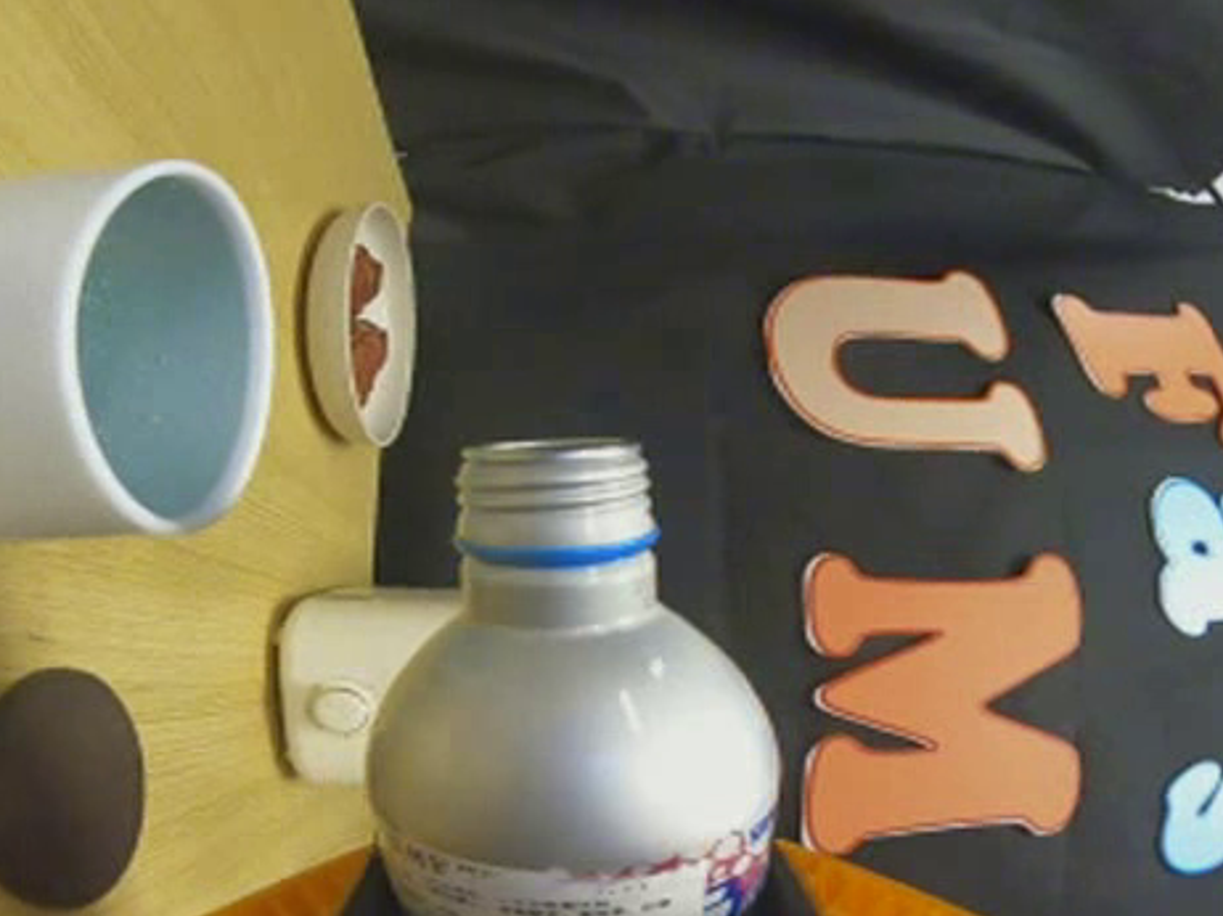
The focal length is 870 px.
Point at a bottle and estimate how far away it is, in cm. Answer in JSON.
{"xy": [575, 753], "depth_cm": 10.7}
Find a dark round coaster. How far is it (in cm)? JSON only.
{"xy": [59, 761], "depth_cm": 22.2}
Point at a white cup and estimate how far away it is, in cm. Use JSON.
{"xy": [80, 435], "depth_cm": 9.1}
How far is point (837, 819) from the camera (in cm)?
60.4
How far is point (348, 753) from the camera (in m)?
0.425
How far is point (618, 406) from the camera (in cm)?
66.5
